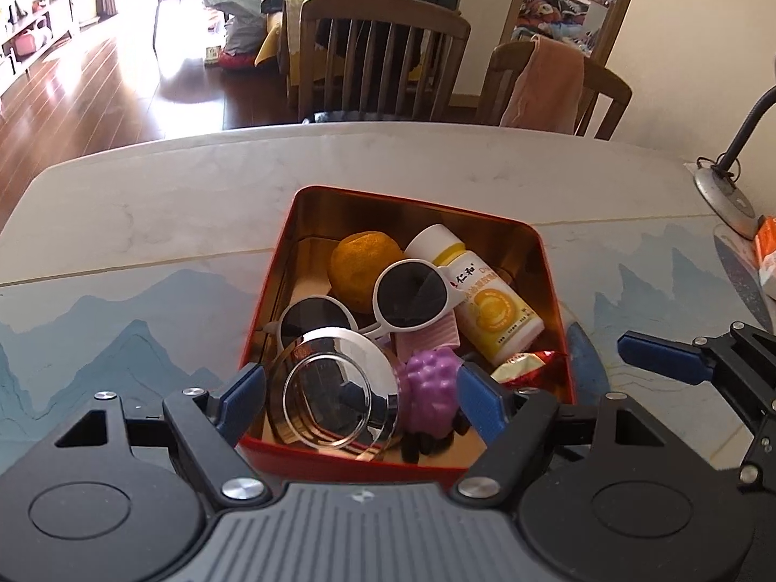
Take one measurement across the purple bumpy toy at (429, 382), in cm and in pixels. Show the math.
Physical size ≈ 4.6 cm
Opposite edges: (426, 434), (431, 349)
Size in the image = √((431 − 426)² + (434 − 349)²) = 85 px
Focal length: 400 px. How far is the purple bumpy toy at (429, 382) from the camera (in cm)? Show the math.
Distance from the camera = focal length × physical size ÷ size in the image = 400 × 4.6 ÷ 85 = 21.6 cm
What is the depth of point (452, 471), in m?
0.161
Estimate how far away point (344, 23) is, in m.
0.905
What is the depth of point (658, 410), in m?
0.253
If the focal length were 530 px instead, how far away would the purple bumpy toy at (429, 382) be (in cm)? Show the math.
Distance from the camera = focal length × physical size ÷ size in the image = 530 × 4.6 ÷ 85 = 28.7 cm
